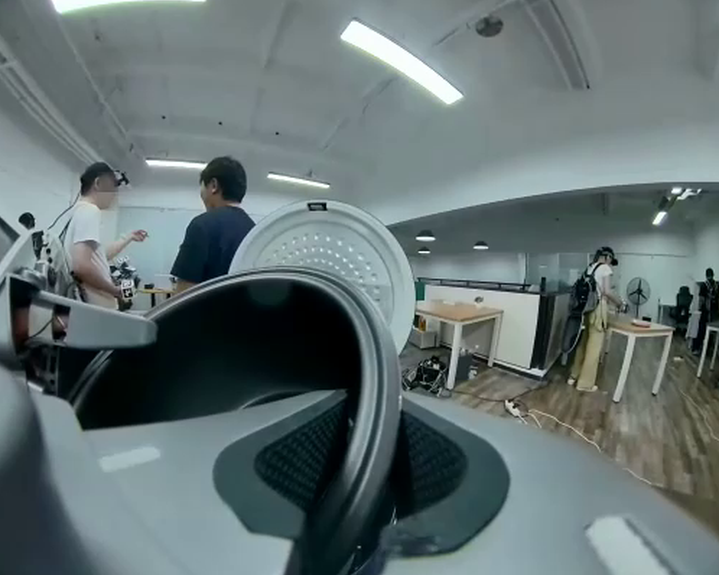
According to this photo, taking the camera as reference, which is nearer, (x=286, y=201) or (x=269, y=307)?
(x=269, y=307)

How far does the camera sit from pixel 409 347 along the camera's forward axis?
10.147ft

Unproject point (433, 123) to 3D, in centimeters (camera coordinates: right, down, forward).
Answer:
(116.3, -260.7, 285.6)

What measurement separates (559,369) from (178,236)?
730.0 centimetres

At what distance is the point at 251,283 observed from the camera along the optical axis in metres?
0.156

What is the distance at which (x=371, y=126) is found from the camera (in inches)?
123.59

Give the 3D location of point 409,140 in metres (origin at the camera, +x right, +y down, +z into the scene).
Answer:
(0.878, -2.632, 3.405)

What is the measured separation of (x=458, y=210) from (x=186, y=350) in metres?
3.347

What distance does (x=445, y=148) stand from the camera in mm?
2859

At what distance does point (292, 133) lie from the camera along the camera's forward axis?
3456mm

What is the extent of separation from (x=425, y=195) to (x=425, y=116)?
4.108 feet

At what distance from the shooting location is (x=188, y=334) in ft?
0.495

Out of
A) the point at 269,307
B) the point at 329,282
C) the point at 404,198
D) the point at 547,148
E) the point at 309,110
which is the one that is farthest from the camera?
the point at 404,198

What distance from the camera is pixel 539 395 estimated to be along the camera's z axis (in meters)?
1.610

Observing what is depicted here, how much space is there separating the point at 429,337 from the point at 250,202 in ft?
15.199

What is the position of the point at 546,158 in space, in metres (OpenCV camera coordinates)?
(2.071, -1.441, 1.732)

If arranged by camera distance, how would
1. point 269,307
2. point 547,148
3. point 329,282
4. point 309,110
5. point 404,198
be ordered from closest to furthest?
point 329,282
point 269,307
point 547,148
point 309,110
point 404,198

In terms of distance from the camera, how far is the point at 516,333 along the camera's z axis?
2154mm

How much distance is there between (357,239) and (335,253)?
3.5 cm

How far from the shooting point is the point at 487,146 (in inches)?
91.35

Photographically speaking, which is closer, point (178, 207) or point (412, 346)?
point (412, 346)

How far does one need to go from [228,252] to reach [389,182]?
4.002 metres

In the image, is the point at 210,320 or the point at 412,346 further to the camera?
the point at 412,346
